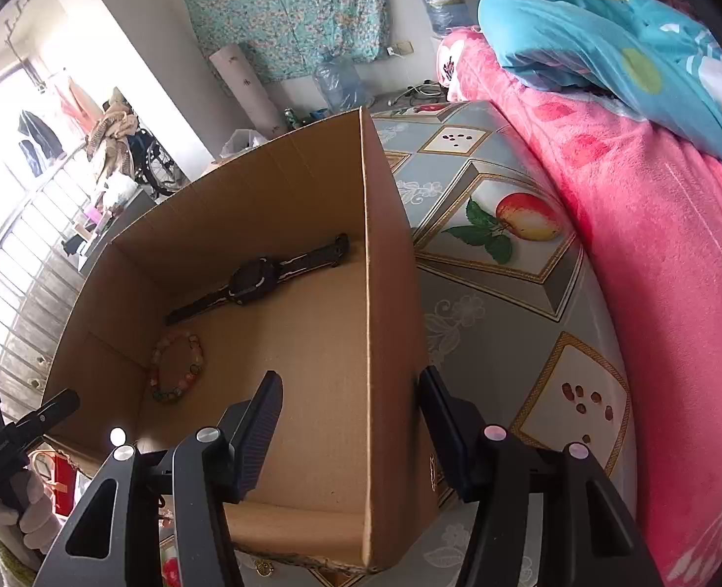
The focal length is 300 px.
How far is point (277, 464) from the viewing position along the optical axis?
0.566ft

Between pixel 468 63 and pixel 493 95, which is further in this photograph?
pixel 468 63

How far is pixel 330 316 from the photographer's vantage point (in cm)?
22.9

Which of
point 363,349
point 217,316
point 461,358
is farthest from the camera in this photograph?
point 217,316

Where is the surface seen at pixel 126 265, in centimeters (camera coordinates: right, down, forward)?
(-25.9, -3.4, 26.2)

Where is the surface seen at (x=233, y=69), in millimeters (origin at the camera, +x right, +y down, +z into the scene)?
(-775, -1415, 1389)

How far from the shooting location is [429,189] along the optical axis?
0.274 meters

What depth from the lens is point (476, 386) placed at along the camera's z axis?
0.162m

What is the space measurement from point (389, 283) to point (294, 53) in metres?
2.133

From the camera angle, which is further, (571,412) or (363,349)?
(363,349)

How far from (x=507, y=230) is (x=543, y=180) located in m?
0.087

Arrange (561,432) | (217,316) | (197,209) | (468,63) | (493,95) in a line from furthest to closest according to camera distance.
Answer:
(468,63), (493,95), (217,316), (197,209), (561,432)

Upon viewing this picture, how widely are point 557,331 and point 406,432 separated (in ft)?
0.393

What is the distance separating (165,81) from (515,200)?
191.2cm

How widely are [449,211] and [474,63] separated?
0.426m

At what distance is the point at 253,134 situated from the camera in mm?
1634

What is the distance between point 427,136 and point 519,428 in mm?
331

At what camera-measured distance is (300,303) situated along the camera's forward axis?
247 millimetres

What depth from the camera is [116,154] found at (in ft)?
4.355

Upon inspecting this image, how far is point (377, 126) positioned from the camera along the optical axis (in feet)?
1.300

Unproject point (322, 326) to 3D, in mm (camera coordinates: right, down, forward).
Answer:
(-29, 25, 226)

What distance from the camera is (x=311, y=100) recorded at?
1790 mm

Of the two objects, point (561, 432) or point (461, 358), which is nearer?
point (561, 432)
